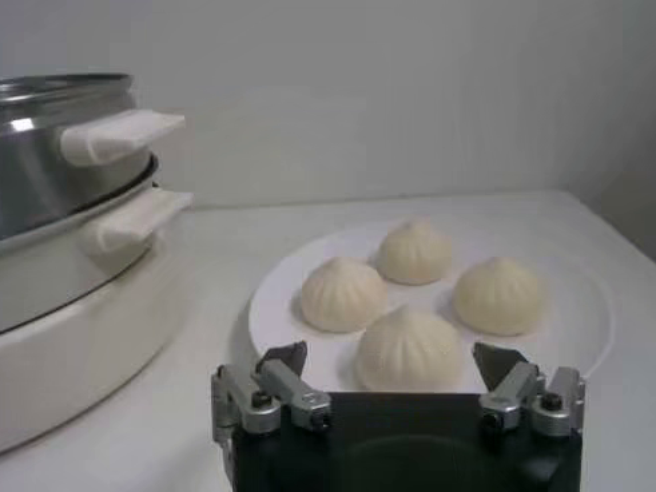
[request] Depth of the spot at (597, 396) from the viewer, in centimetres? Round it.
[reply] approx. 30 centimetres
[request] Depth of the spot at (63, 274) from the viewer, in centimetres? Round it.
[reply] approx. 30 centimetres
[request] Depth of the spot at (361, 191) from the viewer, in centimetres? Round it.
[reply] approx. 69 centimetres
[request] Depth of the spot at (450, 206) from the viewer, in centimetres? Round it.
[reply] approx. 64 centimetres
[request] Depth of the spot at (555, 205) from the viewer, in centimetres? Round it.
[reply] approx. 61 centimetres
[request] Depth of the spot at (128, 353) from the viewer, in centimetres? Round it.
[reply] approx. 35 centimetres
